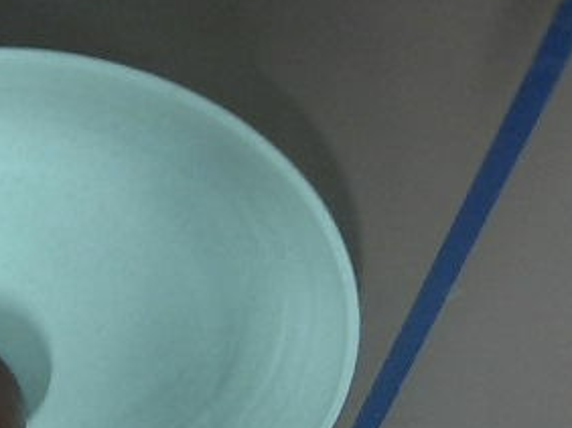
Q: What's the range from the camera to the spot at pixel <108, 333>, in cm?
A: 28.8 centimeters
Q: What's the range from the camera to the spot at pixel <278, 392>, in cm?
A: 29.9 centimeters
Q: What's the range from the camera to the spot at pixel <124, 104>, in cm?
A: 23.8 centimeters
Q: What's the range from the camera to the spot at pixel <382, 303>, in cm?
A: 30.7 centimeters
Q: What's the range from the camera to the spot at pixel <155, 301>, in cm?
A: 28.4 centimeters
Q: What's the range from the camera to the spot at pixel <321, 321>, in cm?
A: 28.2 centimeters
